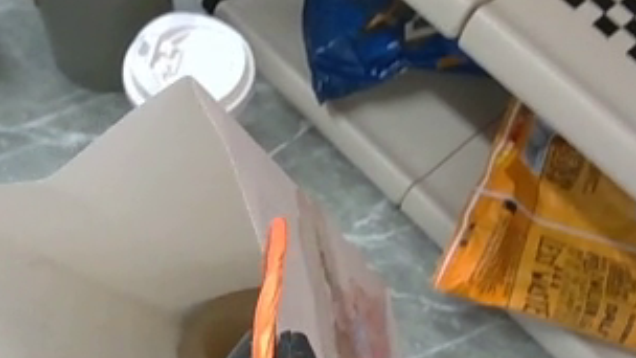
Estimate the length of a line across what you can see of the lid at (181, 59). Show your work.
Real size: about 8.5 cm
Endpoints: (126, 55), (254, 66)
Apparent size = sqrt((254 - 126)^2 + (66 - 55)^2) = 128 px
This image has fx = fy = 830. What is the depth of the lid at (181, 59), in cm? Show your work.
Distance = focal length * real size / apparent size = 830 * 8.5 / 128 = 55.1 cm
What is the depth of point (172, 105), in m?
0.243
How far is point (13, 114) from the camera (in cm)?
66.9
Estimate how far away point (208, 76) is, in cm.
55.4
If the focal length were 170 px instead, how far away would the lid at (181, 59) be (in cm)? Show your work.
Distance = focal length * real size / apparent size = 170 * 8.5 / 128 = 11.3 cm
